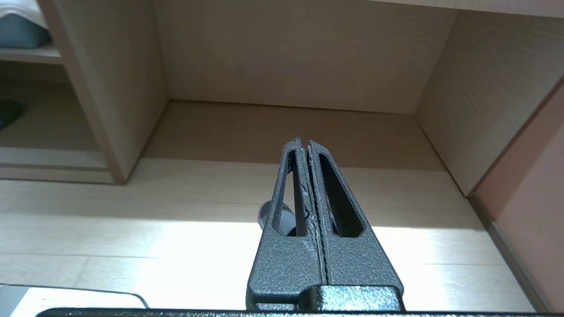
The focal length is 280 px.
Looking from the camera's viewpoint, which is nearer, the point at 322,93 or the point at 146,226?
the point at 146,226

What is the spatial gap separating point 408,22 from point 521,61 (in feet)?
1.457

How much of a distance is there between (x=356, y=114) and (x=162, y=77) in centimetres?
88.6

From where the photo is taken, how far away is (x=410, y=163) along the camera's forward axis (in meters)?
1.137

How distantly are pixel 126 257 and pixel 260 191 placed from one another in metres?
0.432

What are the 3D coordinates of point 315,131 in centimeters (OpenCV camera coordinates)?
(13.8, -11.7, 123.6)

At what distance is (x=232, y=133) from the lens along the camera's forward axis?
1176 mm

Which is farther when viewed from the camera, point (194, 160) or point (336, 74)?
point (336, 74)

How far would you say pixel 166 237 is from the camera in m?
0.808

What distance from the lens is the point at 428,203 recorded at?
0.986 m

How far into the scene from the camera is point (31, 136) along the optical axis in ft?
3.119

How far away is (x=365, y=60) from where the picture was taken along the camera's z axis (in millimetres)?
1218

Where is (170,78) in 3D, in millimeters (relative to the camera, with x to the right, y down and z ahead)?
(-498, -355, 1251)

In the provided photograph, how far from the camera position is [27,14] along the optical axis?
61.8 centimetres

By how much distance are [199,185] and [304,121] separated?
0.556m

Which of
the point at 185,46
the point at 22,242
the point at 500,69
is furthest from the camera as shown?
the point at 185,46

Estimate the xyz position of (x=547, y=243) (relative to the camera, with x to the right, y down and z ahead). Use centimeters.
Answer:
(69.0, 22.4, 73.4)

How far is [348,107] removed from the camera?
1.369 meters

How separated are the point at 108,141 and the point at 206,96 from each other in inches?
22.71

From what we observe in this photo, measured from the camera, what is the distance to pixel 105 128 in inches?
30.96

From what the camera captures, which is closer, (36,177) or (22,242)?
(22,242)

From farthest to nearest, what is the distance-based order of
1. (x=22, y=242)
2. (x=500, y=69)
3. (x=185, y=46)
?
(x=185, y=46) → (x=500, y=69) → (x=22, y=242)

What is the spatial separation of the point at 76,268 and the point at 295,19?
1.076 meters
